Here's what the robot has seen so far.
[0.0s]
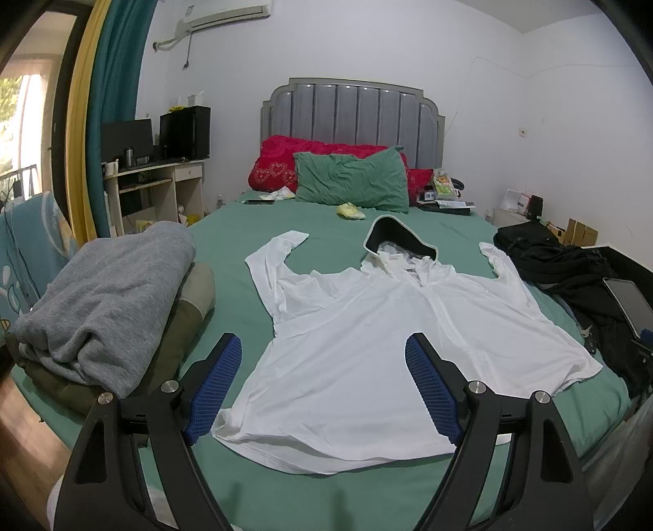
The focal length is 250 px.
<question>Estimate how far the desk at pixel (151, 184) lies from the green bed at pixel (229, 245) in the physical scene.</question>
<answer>roughly 1120 mm</answer>
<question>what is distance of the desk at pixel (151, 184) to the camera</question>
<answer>roughly 1278 mm</answer>
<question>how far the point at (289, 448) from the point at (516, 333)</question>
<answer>roughly 427 mm</answer>
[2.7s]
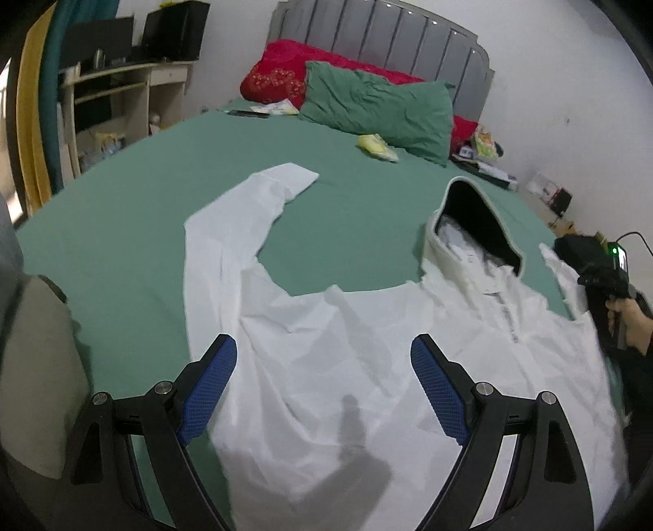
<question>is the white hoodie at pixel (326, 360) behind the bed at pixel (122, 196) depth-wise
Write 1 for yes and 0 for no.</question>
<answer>0</answer>
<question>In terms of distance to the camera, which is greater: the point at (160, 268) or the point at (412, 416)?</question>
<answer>the point at (160, 268)</answer>
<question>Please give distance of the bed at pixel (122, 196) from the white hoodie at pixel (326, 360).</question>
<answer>roughly 361 mm</answer>
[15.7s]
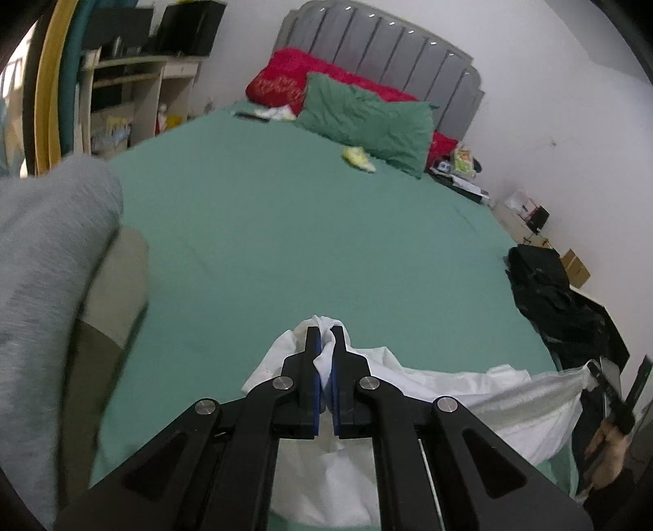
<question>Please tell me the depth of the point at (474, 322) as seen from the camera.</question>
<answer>roughly 401 mm</answer>
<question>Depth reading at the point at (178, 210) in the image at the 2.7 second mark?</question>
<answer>roughly 277 mm</answer>
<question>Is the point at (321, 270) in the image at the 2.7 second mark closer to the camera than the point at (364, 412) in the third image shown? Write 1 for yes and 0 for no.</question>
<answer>0</answer>
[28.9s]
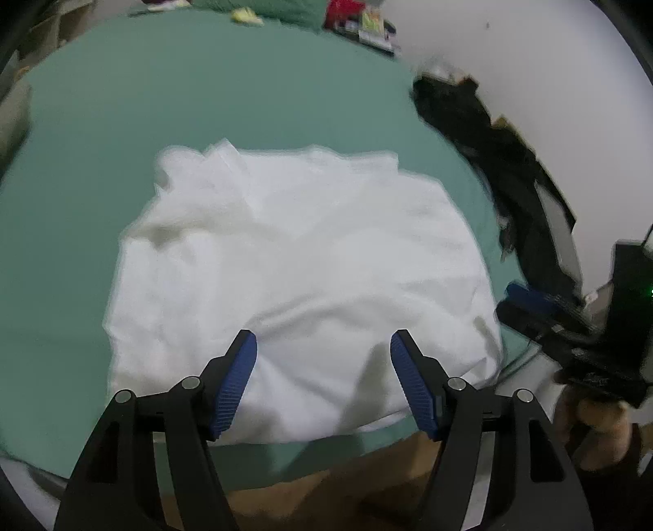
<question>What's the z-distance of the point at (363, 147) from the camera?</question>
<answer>roughly 281 mm</answer>
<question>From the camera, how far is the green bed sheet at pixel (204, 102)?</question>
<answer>roughly 213 mm</answer>
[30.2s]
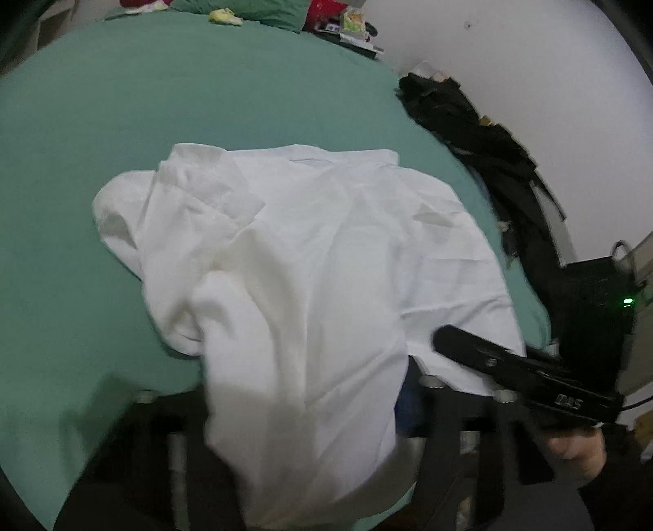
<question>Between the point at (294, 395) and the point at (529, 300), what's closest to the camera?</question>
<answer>the point at (294, 395)</answer>
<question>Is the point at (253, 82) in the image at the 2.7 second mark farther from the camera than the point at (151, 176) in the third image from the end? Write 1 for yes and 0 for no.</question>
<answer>1</answer>
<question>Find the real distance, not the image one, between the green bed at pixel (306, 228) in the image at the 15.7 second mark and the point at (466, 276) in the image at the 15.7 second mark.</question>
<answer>roughly 373 mm</answer>
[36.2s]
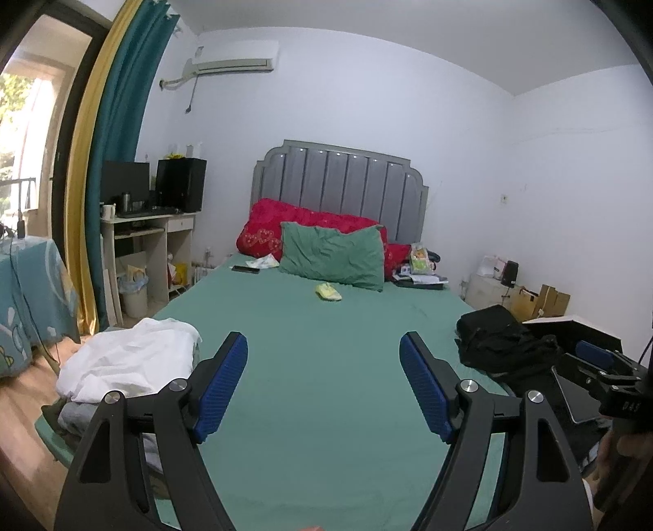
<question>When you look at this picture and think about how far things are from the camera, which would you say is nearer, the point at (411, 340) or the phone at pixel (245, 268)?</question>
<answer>the point at (411, 340)</answer>
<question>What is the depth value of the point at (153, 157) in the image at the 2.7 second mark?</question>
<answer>roughly 384 mm</answer>
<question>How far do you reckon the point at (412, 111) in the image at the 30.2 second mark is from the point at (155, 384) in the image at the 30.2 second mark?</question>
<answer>roughly 597 mm</answer>
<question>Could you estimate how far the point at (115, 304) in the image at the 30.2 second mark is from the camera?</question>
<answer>roughly 77 mm</answer>
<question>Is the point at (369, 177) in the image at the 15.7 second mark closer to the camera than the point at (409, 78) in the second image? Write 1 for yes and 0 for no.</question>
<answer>1</answer>
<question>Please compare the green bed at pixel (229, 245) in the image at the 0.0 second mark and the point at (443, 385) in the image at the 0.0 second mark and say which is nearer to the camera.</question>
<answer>the point at (443, 385) in the image at the 0.0 second mark</answer>
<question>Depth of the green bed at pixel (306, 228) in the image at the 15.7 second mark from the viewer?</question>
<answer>roughly 430 mm</answer>
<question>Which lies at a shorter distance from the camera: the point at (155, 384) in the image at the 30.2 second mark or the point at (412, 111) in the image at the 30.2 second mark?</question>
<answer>the point at (155, 384) in the image at the 30.2 second mark</answer>
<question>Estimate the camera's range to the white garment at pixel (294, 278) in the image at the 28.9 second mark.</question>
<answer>roughly 130 mm</answer>
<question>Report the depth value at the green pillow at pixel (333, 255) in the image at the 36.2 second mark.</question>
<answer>roughly 1374 mm</answer>
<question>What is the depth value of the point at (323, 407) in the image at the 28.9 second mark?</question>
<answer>roughly 117 mm</answer>
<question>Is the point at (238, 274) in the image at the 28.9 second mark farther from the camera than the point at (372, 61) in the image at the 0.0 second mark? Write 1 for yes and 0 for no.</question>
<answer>0</answer>
